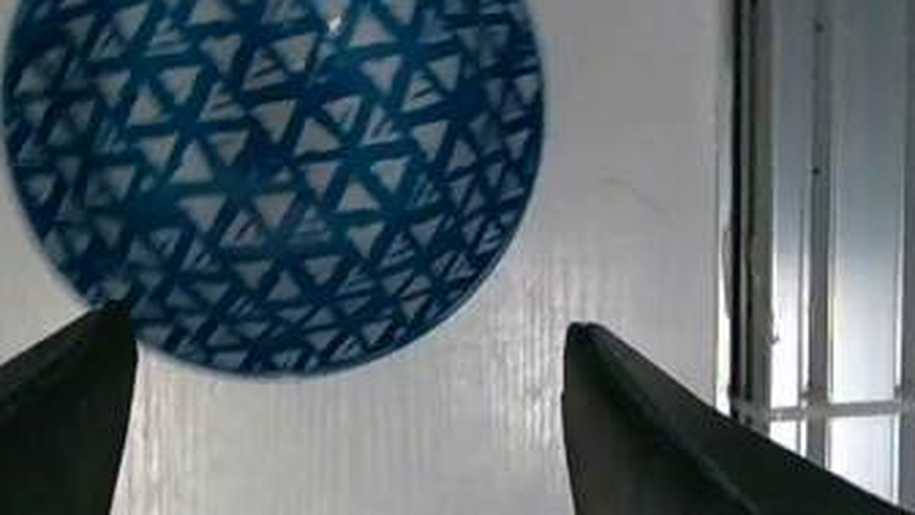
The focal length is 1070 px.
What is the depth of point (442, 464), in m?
0.308
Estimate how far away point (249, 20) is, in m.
0.268
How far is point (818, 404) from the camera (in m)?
0.314
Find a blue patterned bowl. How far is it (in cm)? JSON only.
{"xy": [273, 94], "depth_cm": 27.2}
